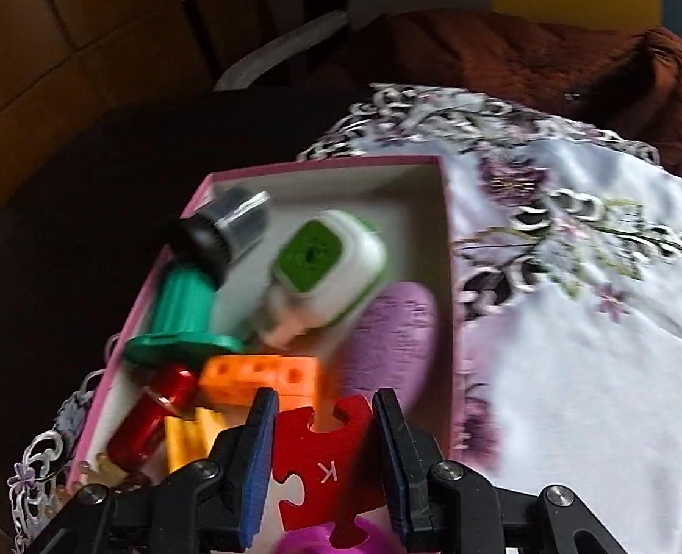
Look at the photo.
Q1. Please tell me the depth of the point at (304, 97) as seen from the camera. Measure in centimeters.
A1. Estimated at 42.6 centimetres.

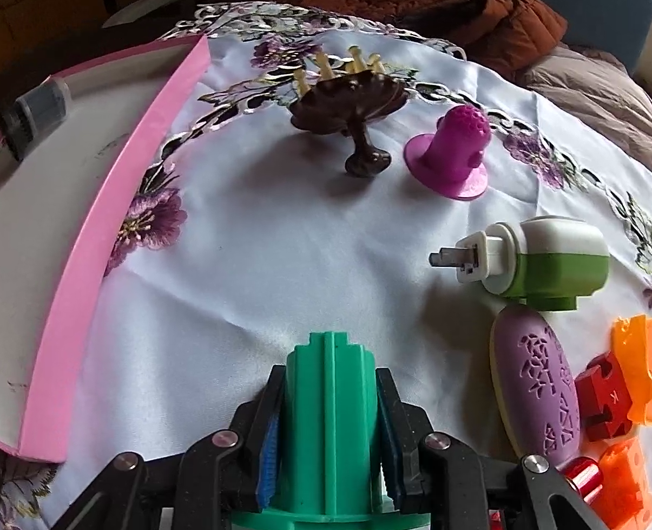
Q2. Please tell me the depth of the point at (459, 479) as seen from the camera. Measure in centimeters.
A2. Estimated at 5.8 centimetres.

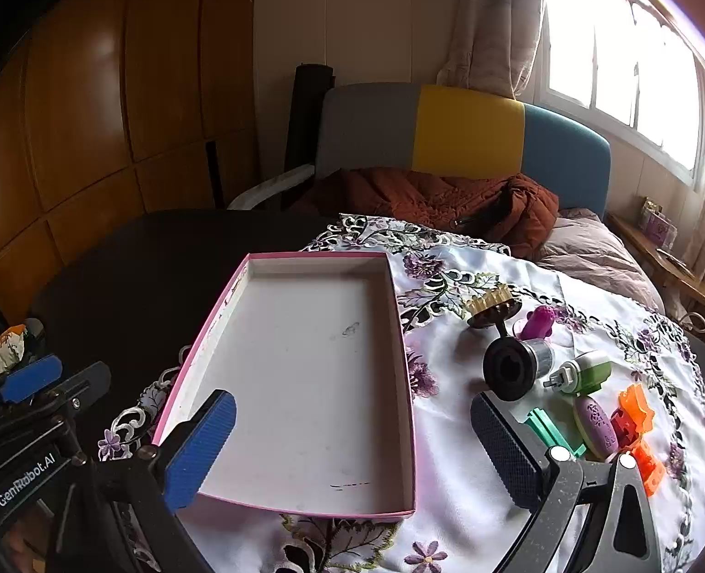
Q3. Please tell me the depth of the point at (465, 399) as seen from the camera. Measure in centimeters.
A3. Estimated at 22.3 centimetres.

